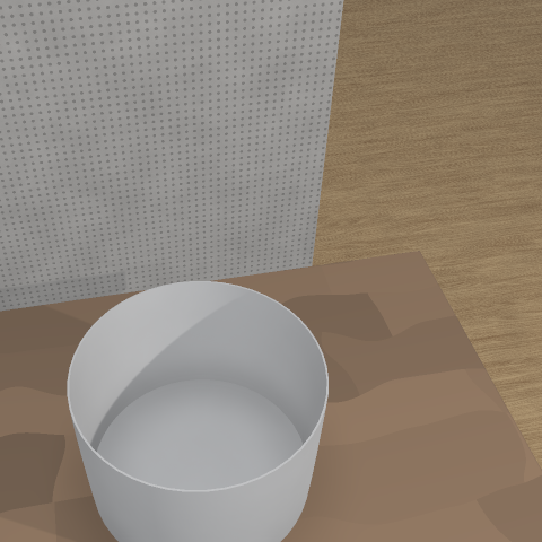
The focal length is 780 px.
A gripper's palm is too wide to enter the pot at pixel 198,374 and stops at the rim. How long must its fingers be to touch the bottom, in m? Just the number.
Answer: 0.11
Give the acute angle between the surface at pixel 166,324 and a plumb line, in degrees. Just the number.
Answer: 1
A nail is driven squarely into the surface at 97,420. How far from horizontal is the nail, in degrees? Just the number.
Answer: 2
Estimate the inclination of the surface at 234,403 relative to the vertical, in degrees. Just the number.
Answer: 90
